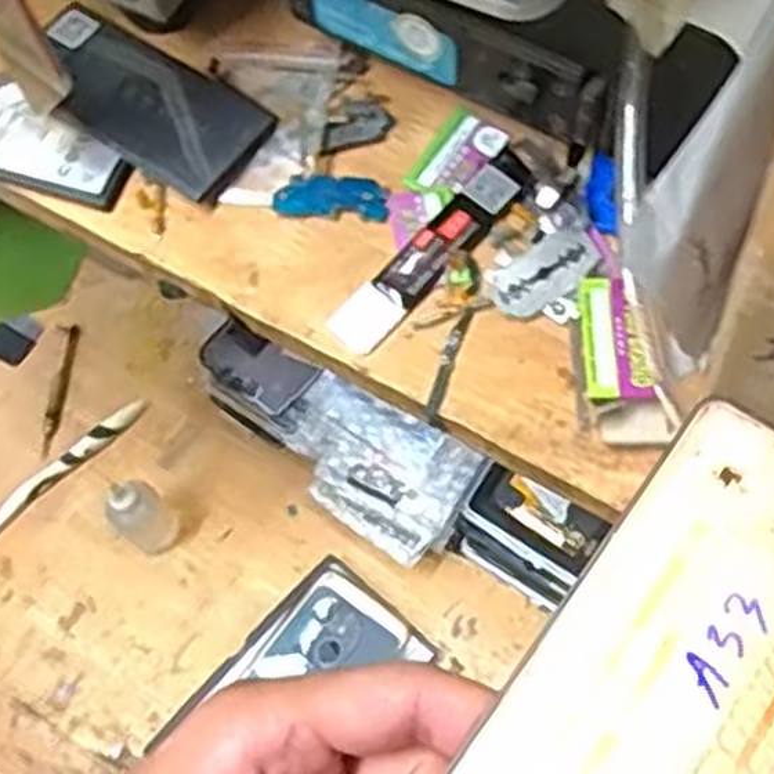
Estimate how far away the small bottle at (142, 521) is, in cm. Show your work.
Endpoints: (111, 485), (172, 546)
Real span ≈ 5.9 cm
Span in pixels = √((172 − 111)² + (546 − 485)²) = 86 px
Focal length ≈ 1080 px
Depth = focal length × real span / span in pixels = 1080 × 5.9 / 86 = 74.1 cm
